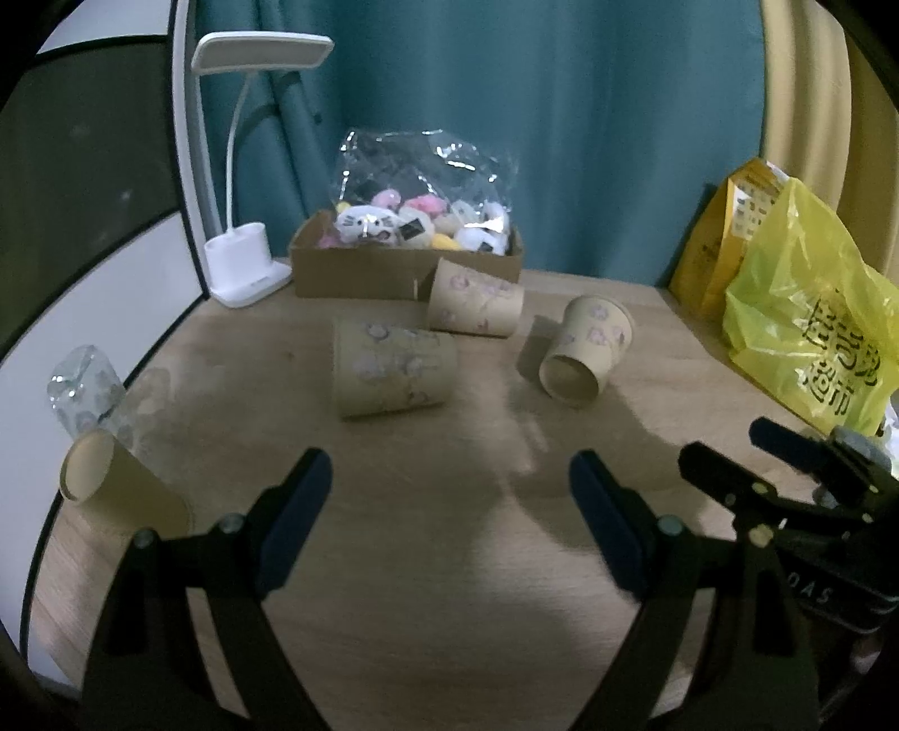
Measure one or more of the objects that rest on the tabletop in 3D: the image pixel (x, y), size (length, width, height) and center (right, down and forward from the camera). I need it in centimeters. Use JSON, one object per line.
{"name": "brown paper cup", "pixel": [377, 368], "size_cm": [8.3, 4.0, 6.5], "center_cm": [-3.7, 1.0, 23.5]}

